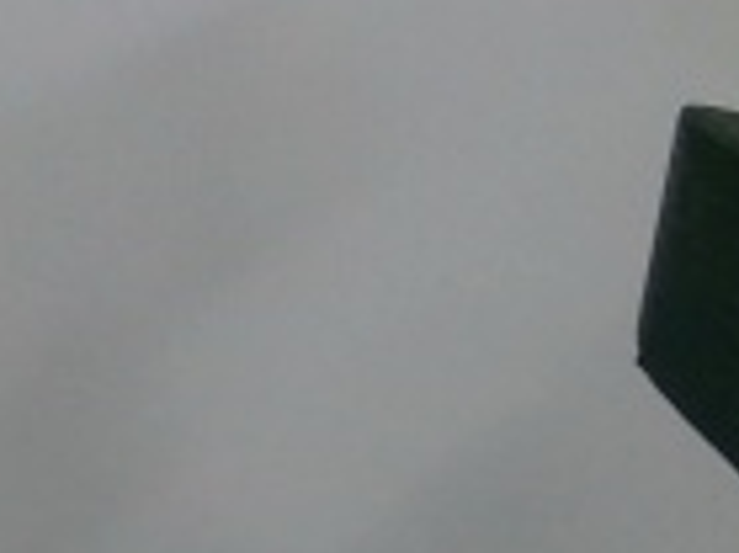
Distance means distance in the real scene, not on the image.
What is the Euclidean distance between point (55, 98) and point (369, 194)? Spell it out.
five centimetres
Compute the depth of point (332, 507) in camera coordinates. Spell it out.
seventeen centimetres
I want to know how far point (699, 311) is from point (332, 507). Spell it out.
eight centimetres
